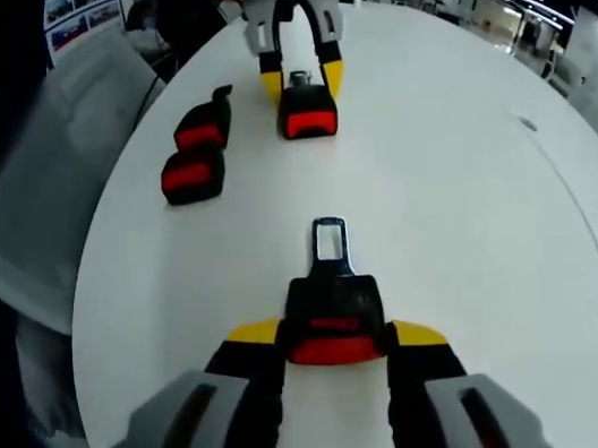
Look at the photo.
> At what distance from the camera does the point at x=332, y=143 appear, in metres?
The point at x=332, y=143 sits about 0.205 metres away.
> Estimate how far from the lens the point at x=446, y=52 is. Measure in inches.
Maybe 15.0 inches.
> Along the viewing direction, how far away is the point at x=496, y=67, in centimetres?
Its depth is about 37.4 centimetres.
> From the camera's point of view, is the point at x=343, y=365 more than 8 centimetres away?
yes
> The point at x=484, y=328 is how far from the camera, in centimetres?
The point at x=484, y=328 sits about 11.1 centimetres away.
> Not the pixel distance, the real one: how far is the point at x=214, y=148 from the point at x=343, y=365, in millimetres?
About 180 millimetres apart.
